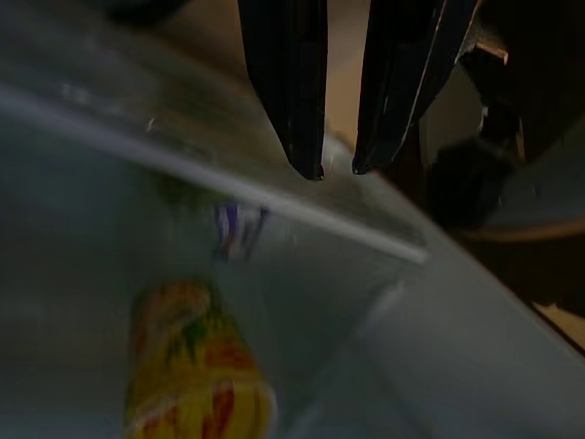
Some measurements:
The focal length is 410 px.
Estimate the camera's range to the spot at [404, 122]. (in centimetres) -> I'd estimate 8.3 cm.
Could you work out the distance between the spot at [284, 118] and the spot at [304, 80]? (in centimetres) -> About 1.0 cm, straight-line.
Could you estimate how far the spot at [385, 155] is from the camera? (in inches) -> It's 3.7 in away.
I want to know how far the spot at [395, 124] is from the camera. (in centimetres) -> The depth is 8.3 cm.
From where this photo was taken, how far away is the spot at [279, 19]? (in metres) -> Estimated at 0.067 m.
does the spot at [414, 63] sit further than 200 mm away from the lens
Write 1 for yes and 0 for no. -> 0
